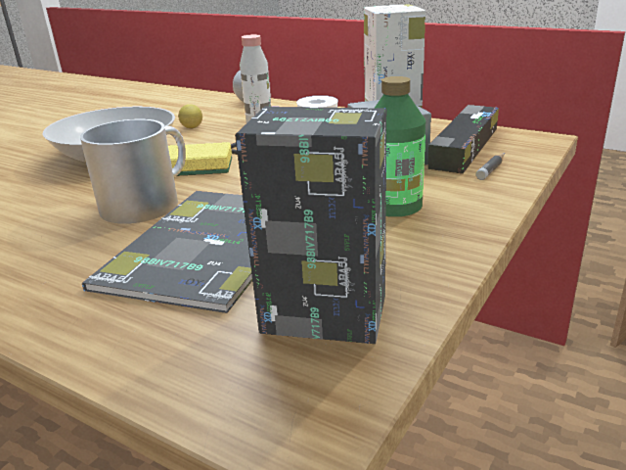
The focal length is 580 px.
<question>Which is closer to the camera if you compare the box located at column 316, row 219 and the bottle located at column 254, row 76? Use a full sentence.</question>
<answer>Of the box located at column 316, row 219 and the bottle located at column 254, row 76, the one in front from the camera's view is the box.</answer>
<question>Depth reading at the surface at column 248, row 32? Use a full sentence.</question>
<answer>The surface at column 248, row 32 appears at a camera distance of 145.1cm.</answer>
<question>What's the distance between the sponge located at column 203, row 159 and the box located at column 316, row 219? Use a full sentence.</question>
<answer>The 3D distance between the sponge located at column 203, row 159 and the box located at column 316, row 219 comes to 40.6cm.</answer>
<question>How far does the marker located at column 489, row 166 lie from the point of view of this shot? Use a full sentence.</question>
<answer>From the viewpoint of this photo, the marker located at column 489, row 166 is 72.6cm away.</answer>
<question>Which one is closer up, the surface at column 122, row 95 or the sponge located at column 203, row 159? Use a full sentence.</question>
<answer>From the camera's viewpoint, the closer of the surface at column 122, row 95 and the sponge located at column 203, row 159 is the sponge located at column 203, row 159.</answer>
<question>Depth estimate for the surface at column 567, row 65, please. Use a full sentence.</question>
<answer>The camera sees the surface at column 567, row 65 at a depth of 108.7cm.</answer>
